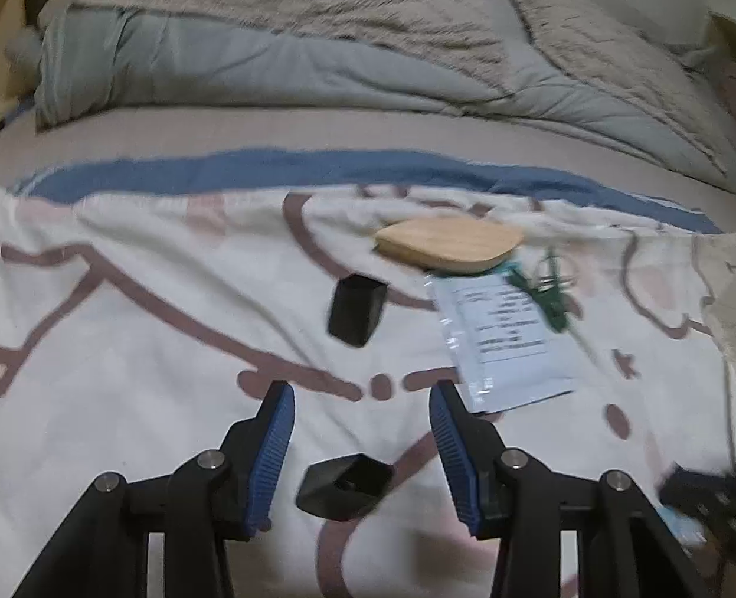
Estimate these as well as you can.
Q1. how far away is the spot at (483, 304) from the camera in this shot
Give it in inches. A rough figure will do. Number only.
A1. 8

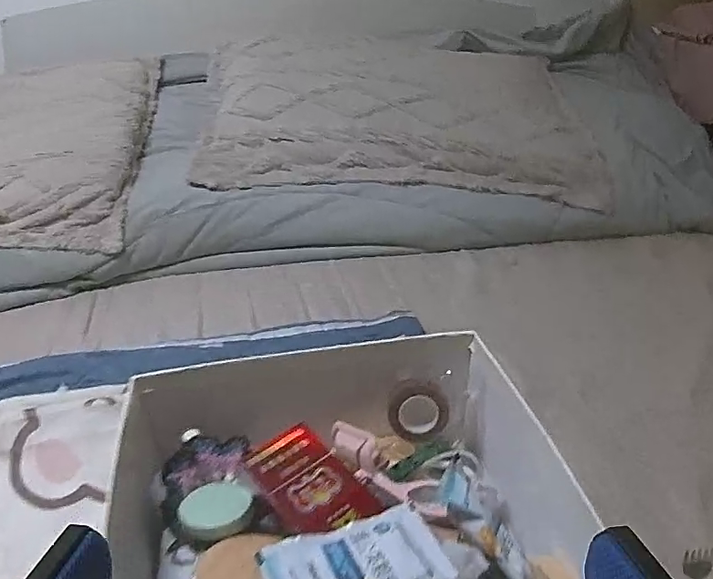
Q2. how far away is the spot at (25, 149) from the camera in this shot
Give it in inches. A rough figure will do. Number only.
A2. 29

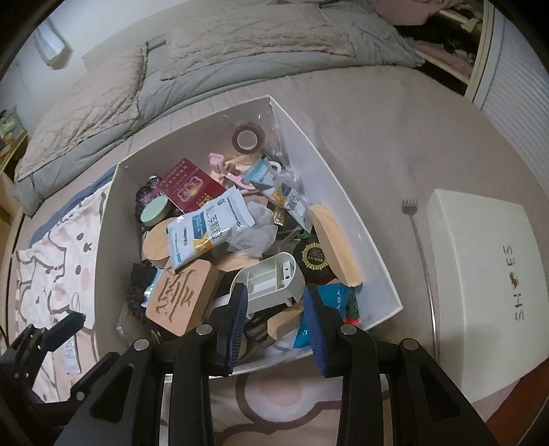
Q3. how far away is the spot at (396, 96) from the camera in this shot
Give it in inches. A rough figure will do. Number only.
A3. 16

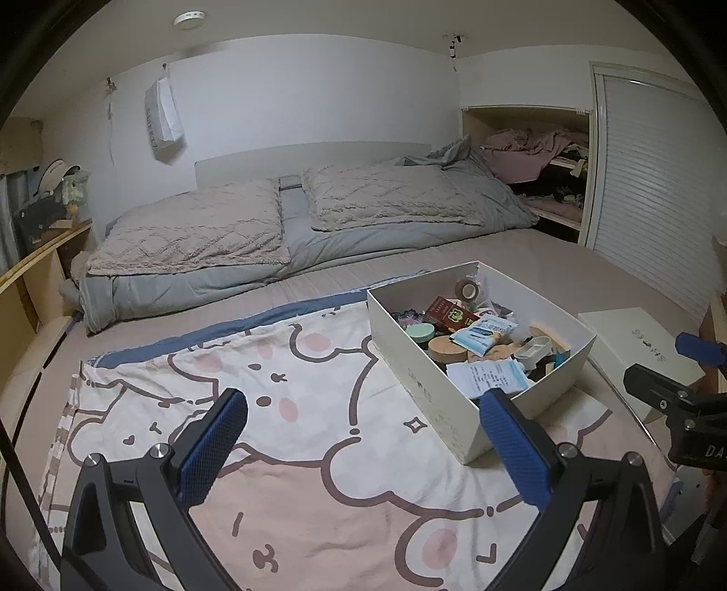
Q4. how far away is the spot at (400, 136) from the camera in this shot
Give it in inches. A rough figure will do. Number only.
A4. 46

